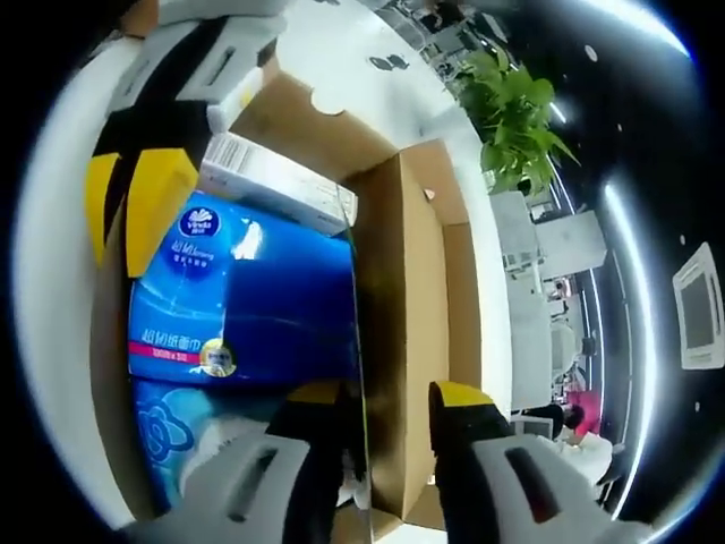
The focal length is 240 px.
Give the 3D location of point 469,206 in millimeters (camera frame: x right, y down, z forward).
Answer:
(254, -202, 630)

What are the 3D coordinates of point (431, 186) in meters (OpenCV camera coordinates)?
(0.054, -0.097, 0.238)

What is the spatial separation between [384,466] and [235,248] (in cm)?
15.9

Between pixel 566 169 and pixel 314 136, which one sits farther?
pixel 566 169

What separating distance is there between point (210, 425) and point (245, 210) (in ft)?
0.363

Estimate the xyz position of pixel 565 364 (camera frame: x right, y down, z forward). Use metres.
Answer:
(1.799, 0.843, 1.694)

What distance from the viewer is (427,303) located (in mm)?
201

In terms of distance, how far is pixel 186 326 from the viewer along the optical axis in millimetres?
78

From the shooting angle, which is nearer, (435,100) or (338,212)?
(338,212)

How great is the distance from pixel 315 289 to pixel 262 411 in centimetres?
7.7

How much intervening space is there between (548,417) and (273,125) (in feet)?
8.487

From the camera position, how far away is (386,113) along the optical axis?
394 mm

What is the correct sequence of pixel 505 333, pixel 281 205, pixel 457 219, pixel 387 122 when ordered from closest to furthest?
pixel 281 205
pixel 457 219
pixel 387 122
pixel 505 333

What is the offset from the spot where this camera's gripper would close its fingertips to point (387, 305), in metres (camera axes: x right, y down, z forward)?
(-0.006, -0.037, 0.025)

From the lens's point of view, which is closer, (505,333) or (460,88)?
(460,88)

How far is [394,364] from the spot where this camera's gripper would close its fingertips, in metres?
0.013

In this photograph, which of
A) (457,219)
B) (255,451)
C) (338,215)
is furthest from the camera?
(457,219)

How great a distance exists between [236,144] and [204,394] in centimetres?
13.3

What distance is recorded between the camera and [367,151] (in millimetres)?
181

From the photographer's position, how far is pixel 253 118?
131 mm

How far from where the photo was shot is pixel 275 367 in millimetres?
107

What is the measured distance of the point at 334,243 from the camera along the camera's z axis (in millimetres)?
157

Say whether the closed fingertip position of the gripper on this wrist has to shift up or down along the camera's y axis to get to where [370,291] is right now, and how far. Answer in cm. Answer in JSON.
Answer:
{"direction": "up", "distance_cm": 4.6}

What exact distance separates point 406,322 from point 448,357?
0.482 feet

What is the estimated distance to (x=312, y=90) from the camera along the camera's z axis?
0.122 m

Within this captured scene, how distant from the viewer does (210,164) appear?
92 millimetres

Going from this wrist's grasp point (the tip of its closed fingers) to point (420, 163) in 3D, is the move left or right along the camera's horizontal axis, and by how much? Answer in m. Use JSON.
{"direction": "right", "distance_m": 0.027}
